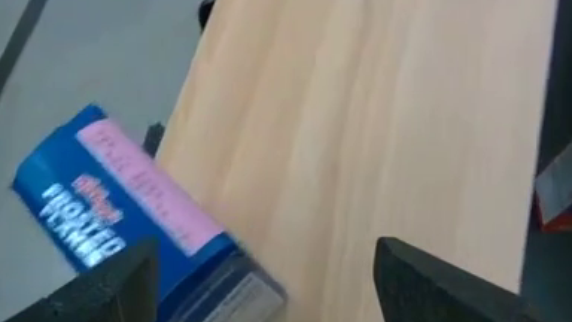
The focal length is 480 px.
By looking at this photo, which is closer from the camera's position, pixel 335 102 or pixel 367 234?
pixel 367 234

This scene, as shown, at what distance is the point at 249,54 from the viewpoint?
29.2cm

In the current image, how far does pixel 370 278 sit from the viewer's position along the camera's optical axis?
23.9 centimetres

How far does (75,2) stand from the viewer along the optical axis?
61.59 inches

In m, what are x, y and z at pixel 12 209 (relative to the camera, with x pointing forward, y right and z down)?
(1.307, -0.793, 0.140)

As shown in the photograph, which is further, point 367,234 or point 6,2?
point 6,2

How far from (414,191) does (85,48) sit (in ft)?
4.840

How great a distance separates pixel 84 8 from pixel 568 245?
1.577 m

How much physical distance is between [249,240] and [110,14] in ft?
4.893

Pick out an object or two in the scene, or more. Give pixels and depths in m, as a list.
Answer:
- blue cereal box (134, 216): 0.140 m

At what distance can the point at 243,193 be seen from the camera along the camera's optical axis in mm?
260

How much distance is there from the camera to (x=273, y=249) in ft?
0.810

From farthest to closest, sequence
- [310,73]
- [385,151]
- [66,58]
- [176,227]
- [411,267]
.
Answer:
1. [66,58]
2. [310,73]
3. [385,151]
4. [176,227]
5. [411,267]

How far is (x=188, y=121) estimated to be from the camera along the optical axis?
27.7cm

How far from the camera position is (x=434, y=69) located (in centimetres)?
27.9

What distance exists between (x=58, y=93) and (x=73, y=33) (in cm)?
22.1

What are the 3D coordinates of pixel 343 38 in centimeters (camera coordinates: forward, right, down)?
(29.2, 3.2, -7.2)

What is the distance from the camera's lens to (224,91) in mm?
284
